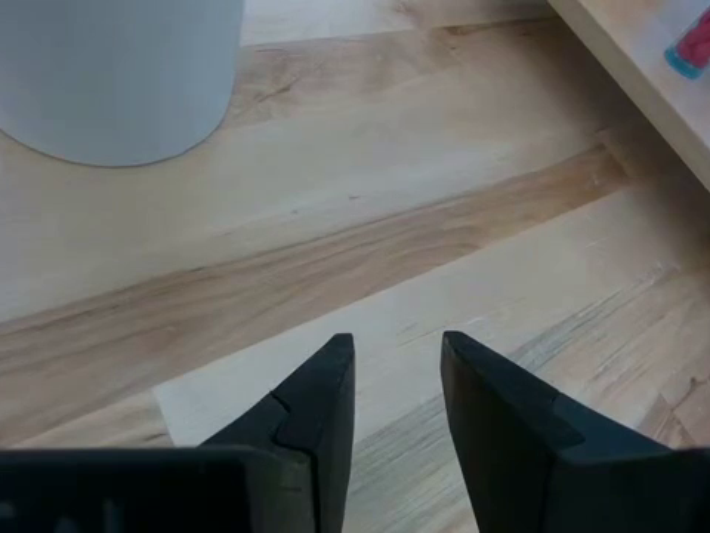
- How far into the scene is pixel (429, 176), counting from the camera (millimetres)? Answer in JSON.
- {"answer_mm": 212}
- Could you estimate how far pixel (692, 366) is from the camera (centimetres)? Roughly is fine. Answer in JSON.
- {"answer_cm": 21}
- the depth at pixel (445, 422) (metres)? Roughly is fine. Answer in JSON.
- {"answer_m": 0.16}
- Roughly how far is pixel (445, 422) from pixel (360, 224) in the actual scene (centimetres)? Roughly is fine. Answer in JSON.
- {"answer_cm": 8}
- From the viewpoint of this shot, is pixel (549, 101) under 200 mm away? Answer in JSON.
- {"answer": false}
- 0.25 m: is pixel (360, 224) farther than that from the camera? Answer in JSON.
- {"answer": false}
